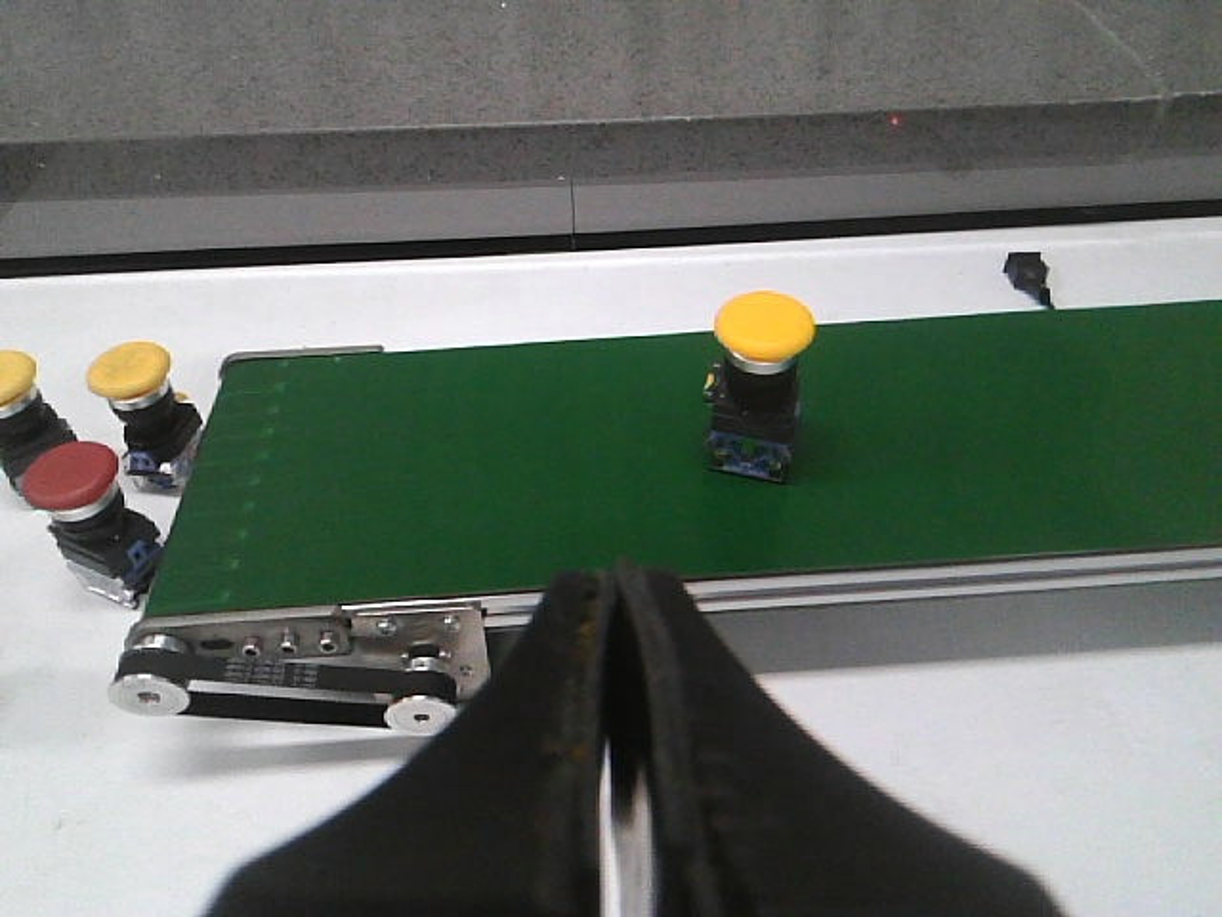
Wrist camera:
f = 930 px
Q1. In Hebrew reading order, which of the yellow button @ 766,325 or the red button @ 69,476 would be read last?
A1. the red button

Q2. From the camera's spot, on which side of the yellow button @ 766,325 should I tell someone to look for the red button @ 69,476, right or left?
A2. left

